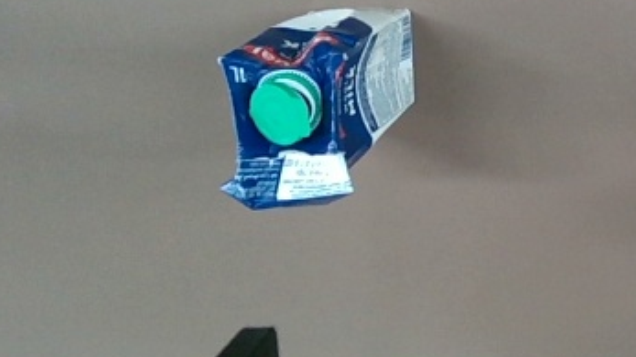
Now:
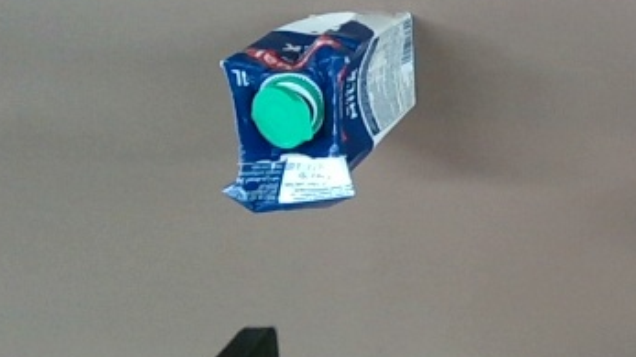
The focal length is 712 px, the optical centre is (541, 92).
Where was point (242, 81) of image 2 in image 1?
[240, 78]
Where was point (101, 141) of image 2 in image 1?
[100, 139]
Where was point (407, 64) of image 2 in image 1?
[406, 61]
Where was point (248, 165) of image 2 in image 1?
[246, 162]
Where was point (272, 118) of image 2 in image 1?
[269, 114]
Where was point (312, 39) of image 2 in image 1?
[310, 35]
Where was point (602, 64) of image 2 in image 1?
[601, 61]
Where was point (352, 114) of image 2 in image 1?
[351, 111]
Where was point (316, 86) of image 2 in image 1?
[314, 83]
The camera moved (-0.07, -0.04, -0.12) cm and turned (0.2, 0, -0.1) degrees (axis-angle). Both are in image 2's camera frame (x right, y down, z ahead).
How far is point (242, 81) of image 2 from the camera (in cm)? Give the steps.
In image 1: (240, 78)
Lens distortion: small
With the camera's turn undone = (240, 78) rotated by (-0.2, 0, 0.1) degrees = (240, 80)
Disparity in x = 240 − 242 = -2 px, too small to triangulate
Estimated depth ≈ 33.4 cm
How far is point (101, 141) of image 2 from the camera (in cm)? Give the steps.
In image 1: (100, 139)
Lens distortion: small
With the camera's turn undone = (100, 139) rotated by (-0.2, 0, 0.1) degrees = (100, 141)
Disparity in x = 100 − 101 = -1 px, too small to triangulate
Estimated depth ≈ 53.3 cm
